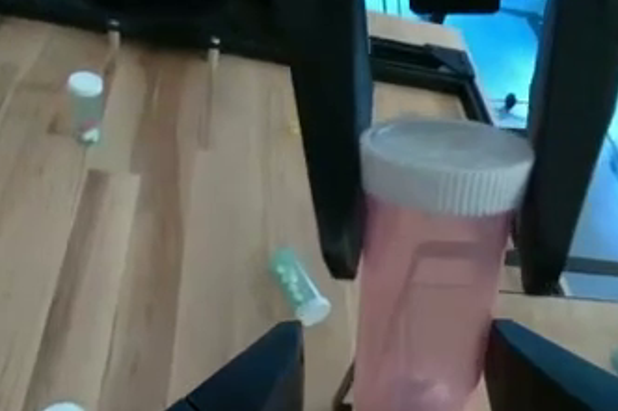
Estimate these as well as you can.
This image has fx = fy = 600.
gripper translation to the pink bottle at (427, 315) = 0.3 cm to the right, 0.9 cm up, 0.7 cm back.
